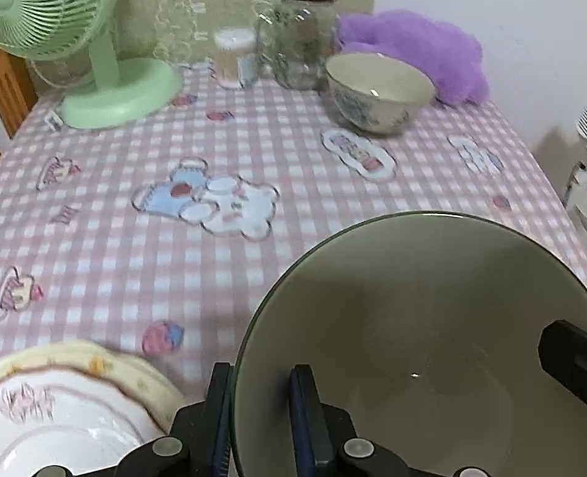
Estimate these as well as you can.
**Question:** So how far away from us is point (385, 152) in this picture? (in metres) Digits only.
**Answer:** 0.405

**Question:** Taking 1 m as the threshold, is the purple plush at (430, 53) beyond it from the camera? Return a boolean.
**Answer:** false

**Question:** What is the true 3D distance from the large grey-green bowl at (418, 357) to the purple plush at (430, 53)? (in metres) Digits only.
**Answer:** 0.445

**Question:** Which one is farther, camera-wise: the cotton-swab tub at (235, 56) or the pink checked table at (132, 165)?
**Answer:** cotton-swab tub

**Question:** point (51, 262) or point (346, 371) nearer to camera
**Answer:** point (346, 371)

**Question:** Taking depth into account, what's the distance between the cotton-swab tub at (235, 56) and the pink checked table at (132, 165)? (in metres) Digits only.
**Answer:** 0.192

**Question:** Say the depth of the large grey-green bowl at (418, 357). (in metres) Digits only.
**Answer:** 0.149

